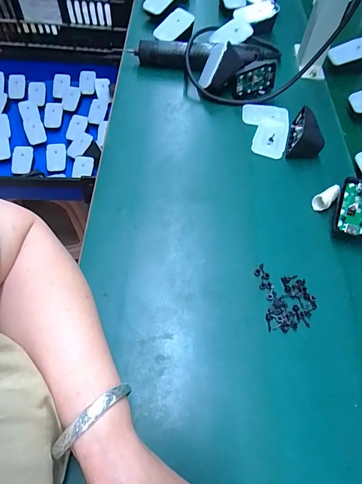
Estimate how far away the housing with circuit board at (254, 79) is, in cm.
50.6
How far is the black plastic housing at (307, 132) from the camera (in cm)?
45.5
